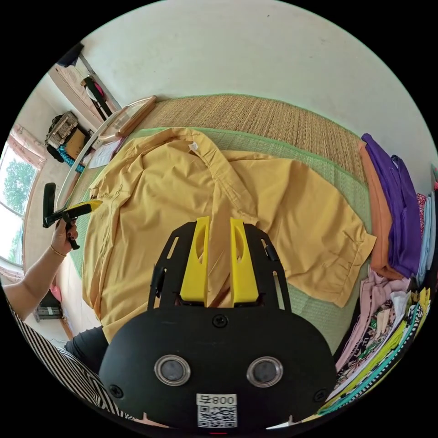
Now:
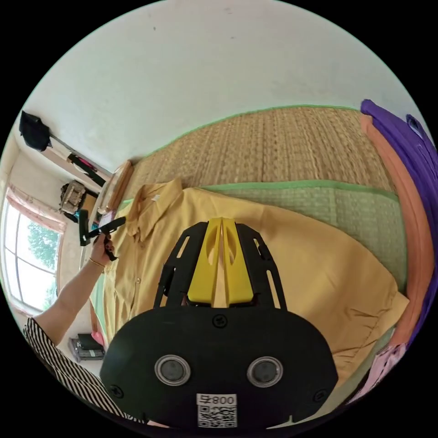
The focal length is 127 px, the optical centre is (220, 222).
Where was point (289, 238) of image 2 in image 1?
[311, 177]
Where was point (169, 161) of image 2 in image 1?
[212, 108]
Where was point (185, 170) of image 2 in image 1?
[232, 119]
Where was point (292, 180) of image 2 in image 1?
[312, 153]
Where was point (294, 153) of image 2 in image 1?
[315, 141]
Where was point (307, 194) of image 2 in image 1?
[320, 162]
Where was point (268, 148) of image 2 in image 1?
[300, 131]
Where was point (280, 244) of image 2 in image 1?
[306, 178]
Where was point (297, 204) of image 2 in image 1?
[314, 164]
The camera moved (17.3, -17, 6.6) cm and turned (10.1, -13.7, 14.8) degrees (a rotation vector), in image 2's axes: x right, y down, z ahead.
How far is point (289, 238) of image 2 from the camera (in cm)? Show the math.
In image 1: (311, 177)
Lens distortion: too large to triangulate
Depth ~ 18.0 cm
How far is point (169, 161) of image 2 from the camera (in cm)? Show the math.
In image 1: (212, 108)
Lens distortion: too large to triangulate
Depth ~ 47.6 cm
